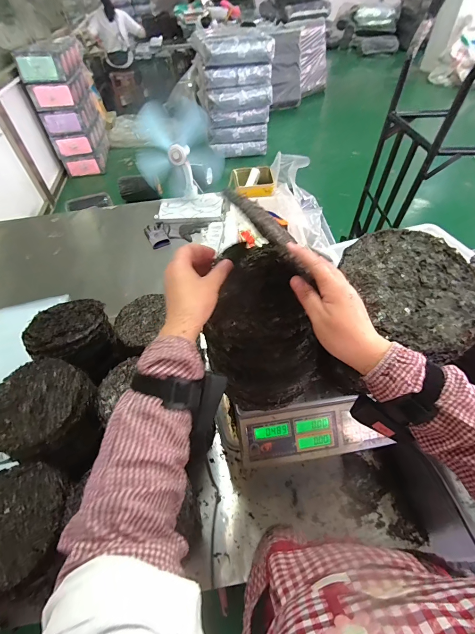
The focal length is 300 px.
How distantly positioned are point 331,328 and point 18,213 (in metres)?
2.788

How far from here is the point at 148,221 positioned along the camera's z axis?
4.672 feet

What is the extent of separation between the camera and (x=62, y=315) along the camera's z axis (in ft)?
2.655

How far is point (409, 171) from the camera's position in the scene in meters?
1.292

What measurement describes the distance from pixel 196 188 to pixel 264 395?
128.8 centimetres

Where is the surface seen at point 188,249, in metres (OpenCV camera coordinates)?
(-0.065, -0.090, 0.413)

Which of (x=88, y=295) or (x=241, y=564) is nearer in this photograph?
(x=241, y=564)

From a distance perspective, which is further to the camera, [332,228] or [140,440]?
[332,228]

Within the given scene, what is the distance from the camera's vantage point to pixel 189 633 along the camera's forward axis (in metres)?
0.217

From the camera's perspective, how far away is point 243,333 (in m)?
0.434

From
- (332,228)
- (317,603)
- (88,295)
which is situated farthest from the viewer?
(332,228)

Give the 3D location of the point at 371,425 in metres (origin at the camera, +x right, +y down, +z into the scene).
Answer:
(0.161, 0.129, 0.362)

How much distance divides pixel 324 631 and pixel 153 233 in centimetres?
137.2

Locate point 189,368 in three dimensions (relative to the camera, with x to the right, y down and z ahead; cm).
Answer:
(-5.3, 5.7, 33.6)

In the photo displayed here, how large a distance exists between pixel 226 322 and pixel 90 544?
284 mm

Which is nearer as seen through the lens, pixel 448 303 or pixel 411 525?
pixel 448 303

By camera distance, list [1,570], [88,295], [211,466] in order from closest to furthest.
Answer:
[1,570]
[211,466]
[88,295]

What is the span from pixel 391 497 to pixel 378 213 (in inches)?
52.86

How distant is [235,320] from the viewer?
43.9cm

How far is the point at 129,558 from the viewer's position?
23.8cm

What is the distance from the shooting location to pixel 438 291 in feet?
1.418

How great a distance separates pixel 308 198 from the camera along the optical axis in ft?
4.701

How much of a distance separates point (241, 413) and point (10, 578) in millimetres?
435
